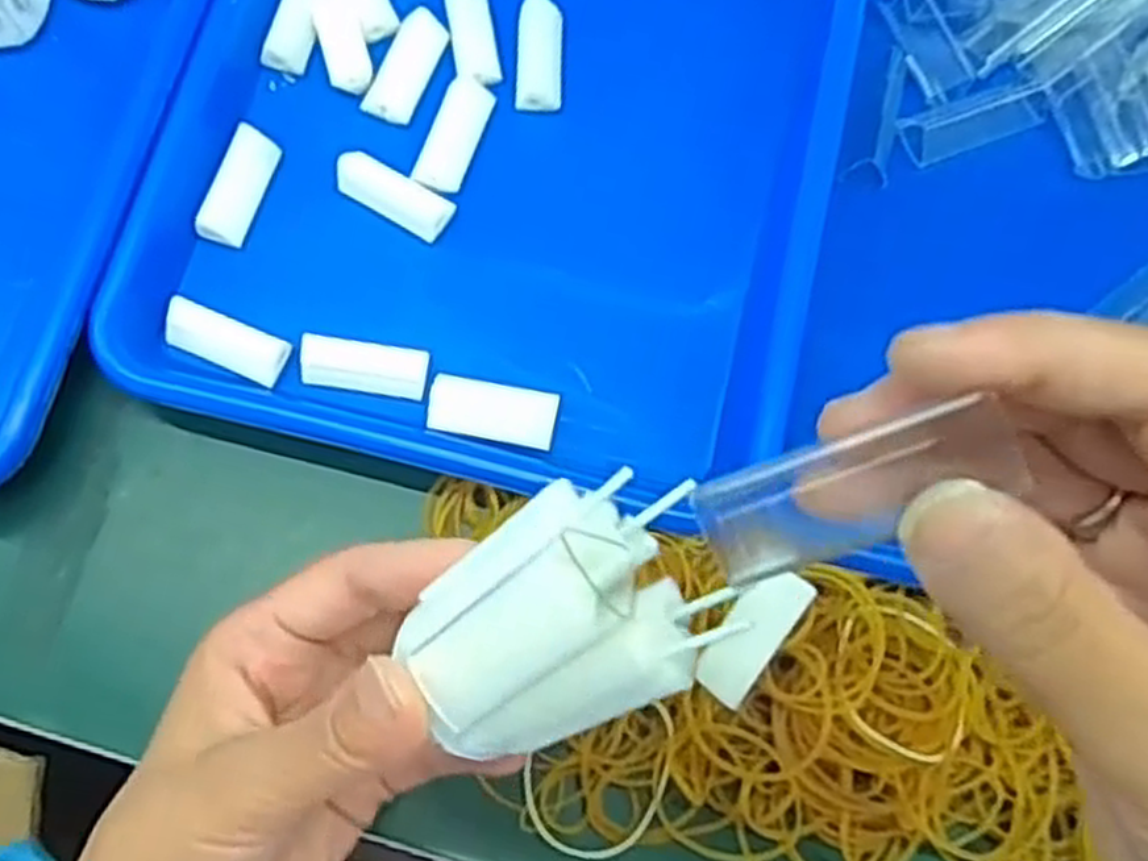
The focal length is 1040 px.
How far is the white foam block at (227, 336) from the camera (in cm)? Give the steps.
Endpoints: (165, 318), (284, 369)
Physical span ≈ 4.9 cm
Apparent span = √((284 - 165)² + (369 - 318)²) = 129 px
Depth = focal length × physical span / apparent span = 1040 × 4.9 / 129 = 39.5 cm
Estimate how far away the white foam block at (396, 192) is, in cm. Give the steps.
Endpoints: (337, 160), (449, 224)
Physical span ≈ 5.0 cm
Apparent span = √((449 - 337)² + (224 - 160)²) = 129 px
Depth = focal length × physical span / apparent span = 1040 × 5.0 / 129 = 40.3 cm
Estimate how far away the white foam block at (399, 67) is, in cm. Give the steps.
Endpoints: (433, 14), (380, 120)
Physical span ≈ 4.8 cm
Apparent span = √((433 - 380)² + (120 - 14)²) = 119 px
Depth = focal length × physical span / apparent span = 1040 × 4.8 / 119 = 41.9 cm
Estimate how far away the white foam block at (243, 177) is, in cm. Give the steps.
Endpoints: (263, 132), (214, 243)
Physical span ≈ 4.8 cm
Apparent span = √((263 - 214)² + (243 - 132)²) = 121 px
Depth = focal length × physical span / apparent span = 1040 × 4.8 / 121 = 41.3 cm
